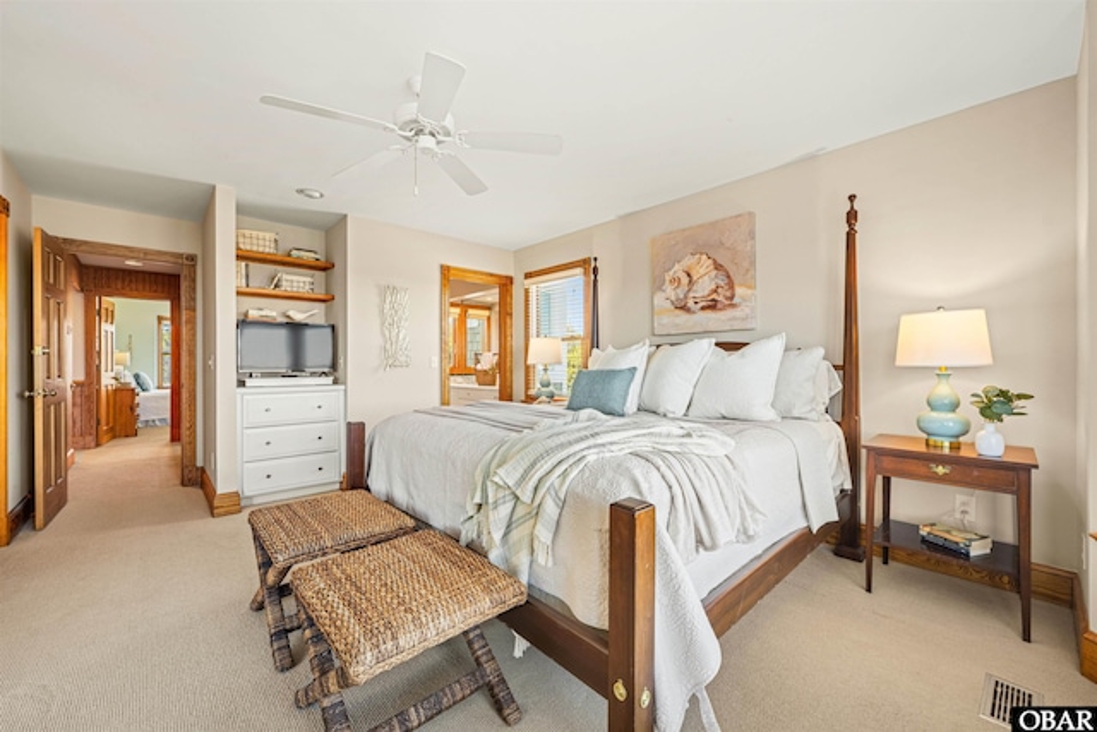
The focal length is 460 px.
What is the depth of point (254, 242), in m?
4.133
